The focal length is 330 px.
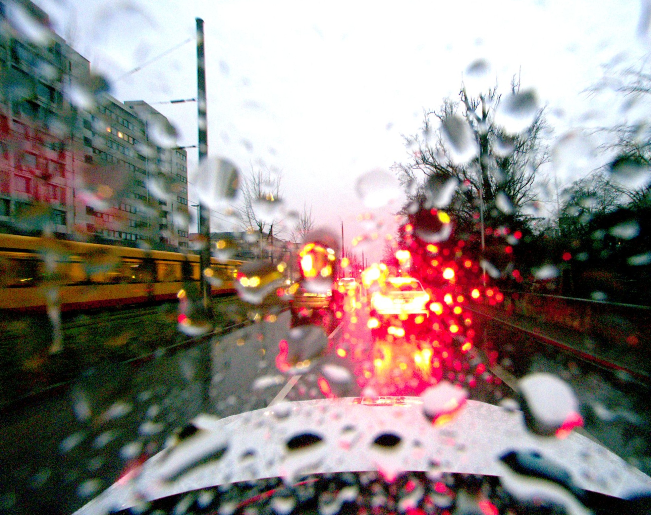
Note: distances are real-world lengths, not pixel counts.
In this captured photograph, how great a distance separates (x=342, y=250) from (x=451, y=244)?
1951cm

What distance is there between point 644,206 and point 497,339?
219 inches

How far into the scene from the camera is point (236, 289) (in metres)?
28.6

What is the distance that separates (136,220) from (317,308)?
72217 millimetres

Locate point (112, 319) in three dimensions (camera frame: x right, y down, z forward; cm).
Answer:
(-759, 228, 1318)

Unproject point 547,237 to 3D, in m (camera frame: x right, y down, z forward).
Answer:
(7.69, -0.69, 10.22)

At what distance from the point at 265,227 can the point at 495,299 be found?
440 inches

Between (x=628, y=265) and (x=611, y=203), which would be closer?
(x=628, y=265)

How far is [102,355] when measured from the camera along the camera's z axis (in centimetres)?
667

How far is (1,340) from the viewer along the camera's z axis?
932 cm

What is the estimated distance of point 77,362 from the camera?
6.28 meters

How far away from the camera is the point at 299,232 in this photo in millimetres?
26175

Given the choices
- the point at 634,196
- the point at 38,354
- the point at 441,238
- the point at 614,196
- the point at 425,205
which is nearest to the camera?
the point at 38,354

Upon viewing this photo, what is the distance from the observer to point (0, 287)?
11943 millimetres

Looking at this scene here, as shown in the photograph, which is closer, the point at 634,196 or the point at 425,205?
the point at 634,196

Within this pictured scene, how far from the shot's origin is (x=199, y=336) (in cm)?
849

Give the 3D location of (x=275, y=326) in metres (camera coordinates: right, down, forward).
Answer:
(-1.61, 2.40, 11.63)

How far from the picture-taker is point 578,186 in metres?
9.55

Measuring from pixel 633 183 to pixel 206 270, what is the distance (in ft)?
41.1

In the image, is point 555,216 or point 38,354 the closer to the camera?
point 38,354

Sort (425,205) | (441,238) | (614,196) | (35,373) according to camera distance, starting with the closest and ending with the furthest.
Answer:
(35,373) < (614,196) < (425,205) < (441,238)

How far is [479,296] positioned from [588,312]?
8.30m

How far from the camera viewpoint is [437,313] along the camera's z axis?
28.9ft
